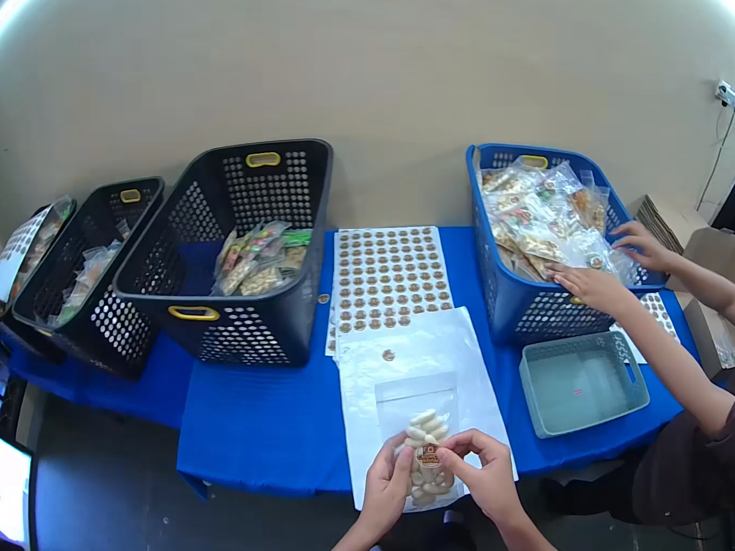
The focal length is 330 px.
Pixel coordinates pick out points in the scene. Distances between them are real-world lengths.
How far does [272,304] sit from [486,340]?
0.545 m

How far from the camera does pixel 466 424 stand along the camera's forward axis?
677 millimetres

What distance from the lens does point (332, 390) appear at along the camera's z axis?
29.21 inches

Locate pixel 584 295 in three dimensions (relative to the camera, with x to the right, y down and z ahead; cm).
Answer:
(38.0, 3.5, 49.1)

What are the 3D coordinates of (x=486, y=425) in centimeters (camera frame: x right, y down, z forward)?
(26.2, 34.0, 65.7)

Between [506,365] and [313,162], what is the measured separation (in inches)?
29.77

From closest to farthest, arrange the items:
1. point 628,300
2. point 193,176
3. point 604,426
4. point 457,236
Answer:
point 628,300 → point 604,426 → point 193,176 → point 457,236

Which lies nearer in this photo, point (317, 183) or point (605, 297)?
point (605, 297)

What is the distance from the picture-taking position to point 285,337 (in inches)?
25.41

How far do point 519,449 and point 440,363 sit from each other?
0.291 meters

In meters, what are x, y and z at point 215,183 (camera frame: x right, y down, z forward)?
(-0.474, -0.279, 0.914)

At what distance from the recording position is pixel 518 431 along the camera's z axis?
63.3cm

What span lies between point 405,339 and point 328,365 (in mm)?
205

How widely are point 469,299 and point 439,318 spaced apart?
0.337ft

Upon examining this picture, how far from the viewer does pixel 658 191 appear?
1461mm

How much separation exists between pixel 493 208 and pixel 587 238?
0.926 feet

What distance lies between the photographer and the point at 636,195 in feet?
5.326

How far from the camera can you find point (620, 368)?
27.02 inches

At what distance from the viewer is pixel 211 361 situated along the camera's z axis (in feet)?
2.546

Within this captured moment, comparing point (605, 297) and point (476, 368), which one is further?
point (476, 368)

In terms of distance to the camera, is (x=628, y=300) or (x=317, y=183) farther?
(x=317, y=183)

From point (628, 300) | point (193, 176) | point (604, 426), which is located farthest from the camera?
point (193, 176)

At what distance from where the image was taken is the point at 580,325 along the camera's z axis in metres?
0.657
